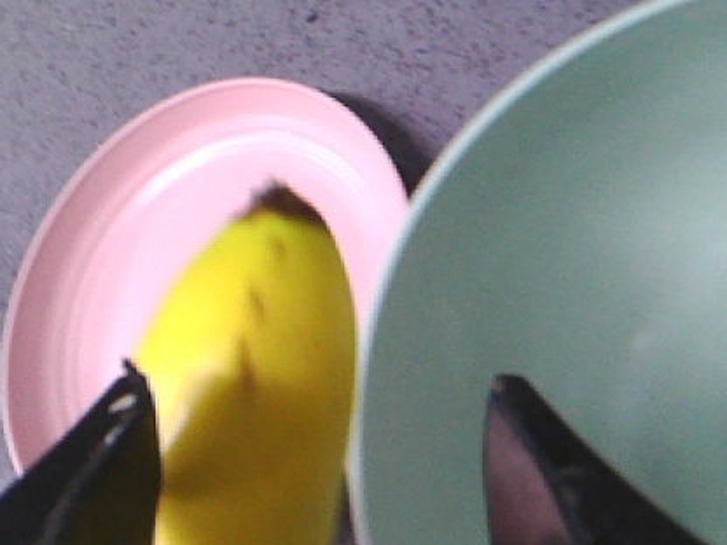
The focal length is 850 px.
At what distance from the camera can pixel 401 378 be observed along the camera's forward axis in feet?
0.737

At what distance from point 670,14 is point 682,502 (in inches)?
5.10

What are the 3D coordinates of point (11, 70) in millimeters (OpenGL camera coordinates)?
(-210, 120, -493)

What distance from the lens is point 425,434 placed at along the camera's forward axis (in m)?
0.227

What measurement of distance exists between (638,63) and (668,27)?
0.039 ft

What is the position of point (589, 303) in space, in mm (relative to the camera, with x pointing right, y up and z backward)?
(66, -9, -255)

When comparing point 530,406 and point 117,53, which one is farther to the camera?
point 117,53

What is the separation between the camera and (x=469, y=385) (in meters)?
0.242

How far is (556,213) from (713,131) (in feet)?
0.149

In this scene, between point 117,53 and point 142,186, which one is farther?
point 117,53

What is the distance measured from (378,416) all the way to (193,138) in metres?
0.209

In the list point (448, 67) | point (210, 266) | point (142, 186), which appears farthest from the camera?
point (142, 186)

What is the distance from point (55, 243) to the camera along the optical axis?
39.1 centimetres

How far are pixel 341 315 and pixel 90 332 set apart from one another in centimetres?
27.5

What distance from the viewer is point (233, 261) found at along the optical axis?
0.129 m

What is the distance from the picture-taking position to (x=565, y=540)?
86 millimetres

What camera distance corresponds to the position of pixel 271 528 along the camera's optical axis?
12.1cm

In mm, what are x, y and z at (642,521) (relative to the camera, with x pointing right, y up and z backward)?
(26, -23, -83)

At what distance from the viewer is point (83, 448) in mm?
94

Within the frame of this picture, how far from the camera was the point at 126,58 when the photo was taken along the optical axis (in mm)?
448

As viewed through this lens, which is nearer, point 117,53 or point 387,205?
point 387,205

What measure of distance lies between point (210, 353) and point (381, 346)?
10.1 centimetres

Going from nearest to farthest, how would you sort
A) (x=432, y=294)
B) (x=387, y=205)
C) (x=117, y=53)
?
1. (x=432, y=294)
2. (x=387, y=205)
3. (x=117, y=53)
